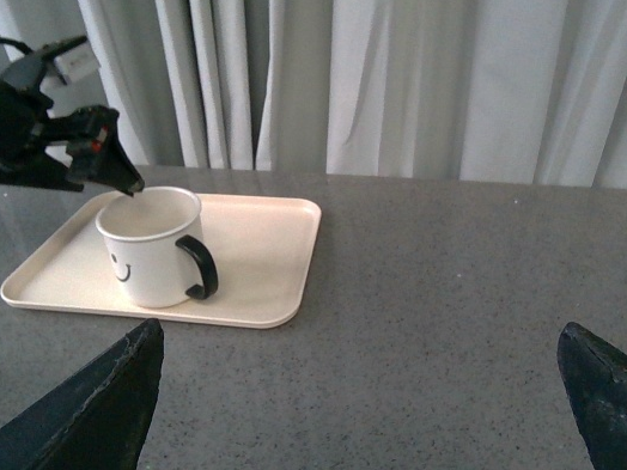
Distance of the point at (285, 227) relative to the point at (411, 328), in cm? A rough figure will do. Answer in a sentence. The distance of the point at (411, 328) from the point at (285, 227) is about 22cm.
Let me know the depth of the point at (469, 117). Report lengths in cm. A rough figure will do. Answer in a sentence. The point at (469, 117) sits 62cm from the camera.
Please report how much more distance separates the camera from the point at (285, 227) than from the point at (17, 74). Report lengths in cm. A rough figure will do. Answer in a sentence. From the viewpoint, the point at (285, 227) is farther than the point at (17, 74) by approximately 21cm.
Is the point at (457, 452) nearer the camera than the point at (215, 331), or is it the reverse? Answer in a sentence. Comparing how far the point at (457, 452) and the point at (215, 331) are from the camera, the nearer is the point at (457, 452).
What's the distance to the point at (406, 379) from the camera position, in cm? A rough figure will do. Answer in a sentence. The depth of the point at (406, 379) is 39cm.
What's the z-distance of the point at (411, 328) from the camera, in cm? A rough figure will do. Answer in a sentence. The distance between the lens and the point at (411, 328) is 43cm.
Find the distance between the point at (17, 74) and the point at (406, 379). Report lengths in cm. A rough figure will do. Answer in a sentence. The distance from the point at (17, 74) to the point at (406, 379) is 39cm.
